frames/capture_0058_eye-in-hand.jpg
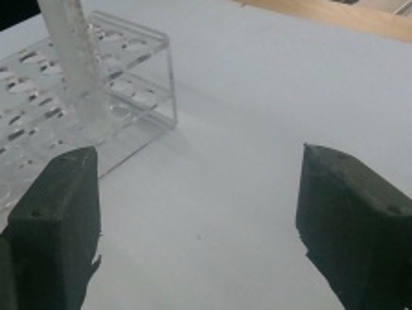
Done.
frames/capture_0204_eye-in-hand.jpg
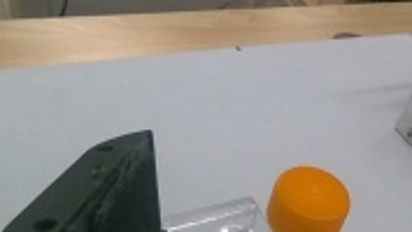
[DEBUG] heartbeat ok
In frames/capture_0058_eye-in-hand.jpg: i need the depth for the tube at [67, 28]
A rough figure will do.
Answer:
approximately 159 millimeters
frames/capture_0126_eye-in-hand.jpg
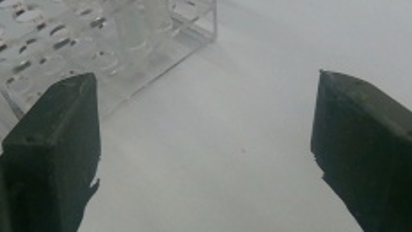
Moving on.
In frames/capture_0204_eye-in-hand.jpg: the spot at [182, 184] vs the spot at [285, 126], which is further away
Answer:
the spot at [285, 126]
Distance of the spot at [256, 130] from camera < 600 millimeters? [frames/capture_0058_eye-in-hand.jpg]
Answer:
yes
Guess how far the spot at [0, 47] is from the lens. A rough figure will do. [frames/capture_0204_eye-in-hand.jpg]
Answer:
approximately 417 millimeters
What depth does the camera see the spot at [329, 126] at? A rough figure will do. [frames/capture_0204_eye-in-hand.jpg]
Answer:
approximately 357 millimeters
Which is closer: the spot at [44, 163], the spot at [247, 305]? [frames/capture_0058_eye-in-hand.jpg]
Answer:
the spot at [247, 305]
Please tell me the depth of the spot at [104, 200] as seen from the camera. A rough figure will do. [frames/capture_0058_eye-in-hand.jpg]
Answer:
approximately 254 millimeters
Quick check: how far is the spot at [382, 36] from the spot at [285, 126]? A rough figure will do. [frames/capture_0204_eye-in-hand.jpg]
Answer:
approximately 200 millimeters
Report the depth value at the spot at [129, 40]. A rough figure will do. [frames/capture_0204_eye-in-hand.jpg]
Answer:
approximately 452 millimeters
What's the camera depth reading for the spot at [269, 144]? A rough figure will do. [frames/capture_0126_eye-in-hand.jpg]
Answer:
approximately 225 millimeters
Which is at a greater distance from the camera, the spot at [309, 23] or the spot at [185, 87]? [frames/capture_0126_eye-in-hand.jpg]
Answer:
the spot at [309, 23]
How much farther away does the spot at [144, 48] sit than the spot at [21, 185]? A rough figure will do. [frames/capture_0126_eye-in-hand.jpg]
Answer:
approximately 176 millimeters
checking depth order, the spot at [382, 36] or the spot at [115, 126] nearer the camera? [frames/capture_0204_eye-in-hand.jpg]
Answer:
the spot at [115, 126]
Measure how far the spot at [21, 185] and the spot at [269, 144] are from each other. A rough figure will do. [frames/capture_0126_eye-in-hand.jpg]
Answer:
approximately 170 millimeters
